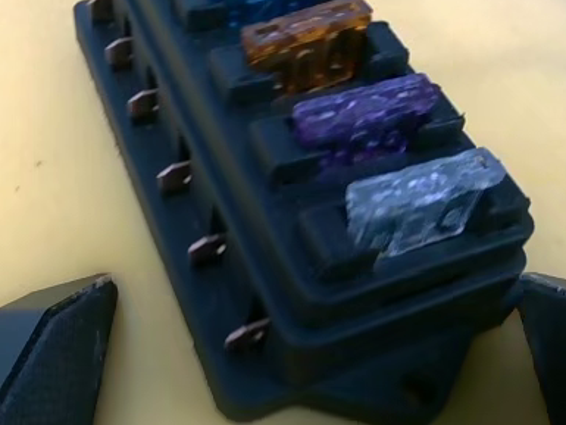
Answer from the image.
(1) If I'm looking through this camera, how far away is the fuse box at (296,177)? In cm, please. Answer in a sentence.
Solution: The fuse box at (296,177) appears at a camera distance of 8.1 centimeters.
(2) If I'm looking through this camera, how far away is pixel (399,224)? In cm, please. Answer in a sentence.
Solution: Pixel (399,224) appears at a camera distance of 7.4 centimeters.
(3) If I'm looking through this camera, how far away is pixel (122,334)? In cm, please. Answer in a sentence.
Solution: Pixel (122,334) appears at a camera distance of 9.7 centimeters.
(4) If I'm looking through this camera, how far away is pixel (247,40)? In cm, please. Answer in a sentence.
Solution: Pixel (247,40) appears at a camera distance of 8.9 centimeters.
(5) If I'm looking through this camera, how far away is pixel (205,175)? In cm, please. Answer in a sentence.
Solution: Pixel (205,175) appears at a camera distance of 9.0 centimeters.
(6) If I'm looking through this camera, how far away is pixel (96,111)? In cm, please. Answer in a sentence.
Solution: Pixel (96,111) appears at a camera distance of 12.6 centimeters.
